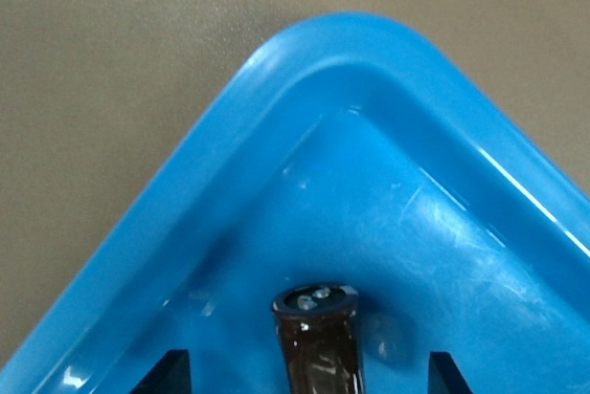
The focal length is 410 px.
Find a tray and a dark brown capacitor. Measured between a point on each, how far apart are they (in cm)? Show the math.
Tray: pixel (348, 160), depth ≈ 14.2 cm
Dark brown capacitor: pixel (316, 315), depth ≈ 12.5 cm
Gap across the image ≈ 5.1 cm
Depth gap = 14.2 − 12.5 = 1.7 cm
Total distance = √(gap across the image² + depth gap²) = √(5.1² + 1.7²) = 5.4 cm
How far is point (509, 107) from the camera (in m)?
0.141
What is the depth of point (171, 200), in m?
0.114
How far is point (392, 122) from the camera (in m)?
0.131
